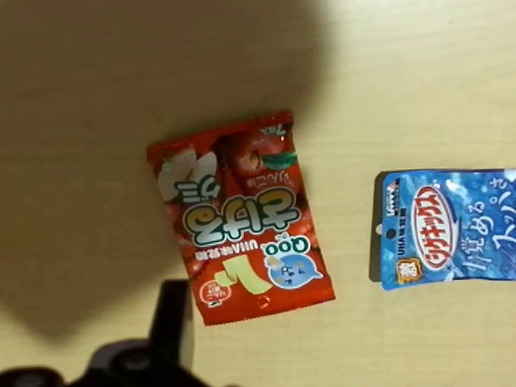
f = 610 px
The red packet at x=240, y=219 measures four inches across.
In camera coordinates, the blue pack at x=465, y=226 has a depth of seventeen inches.
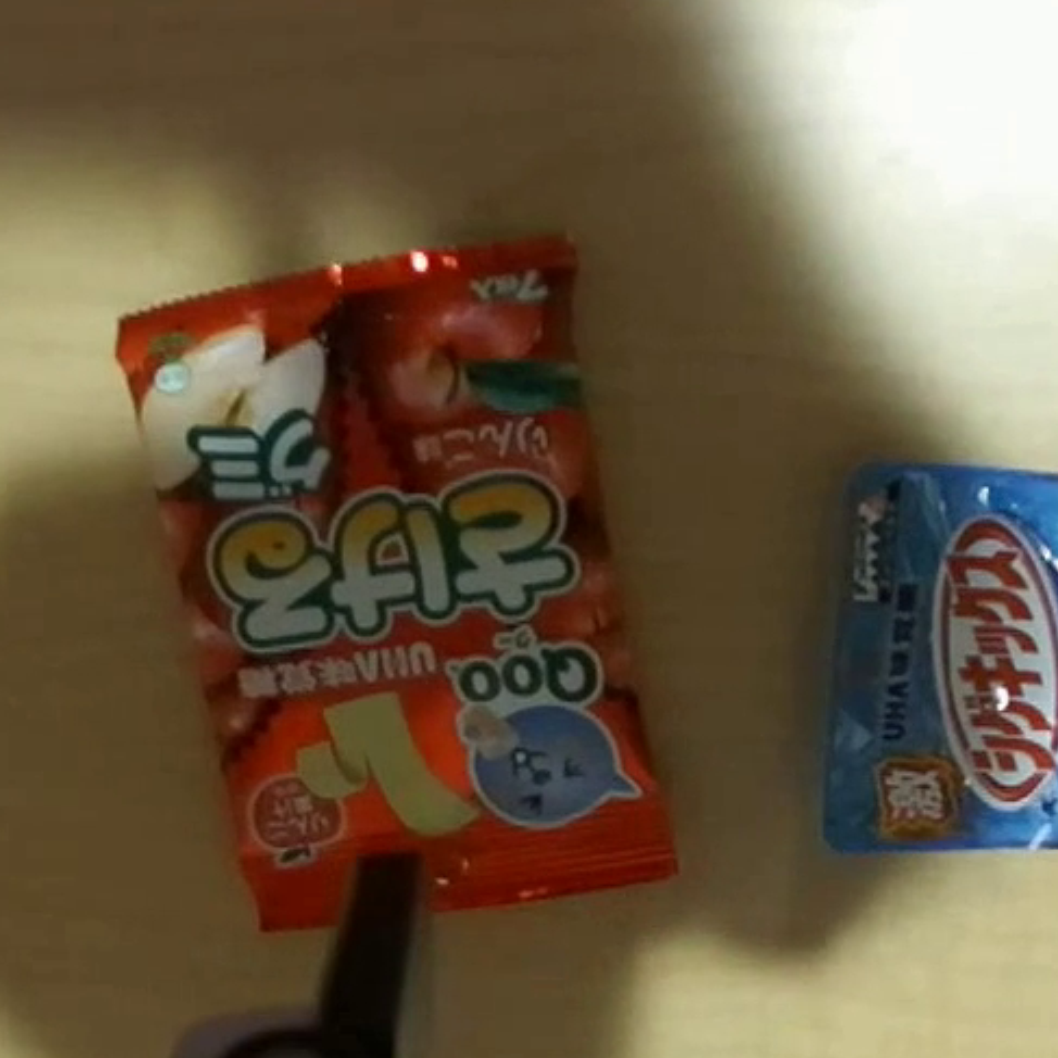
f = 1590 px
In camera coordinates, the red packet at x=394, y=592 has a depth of fourteen inches.
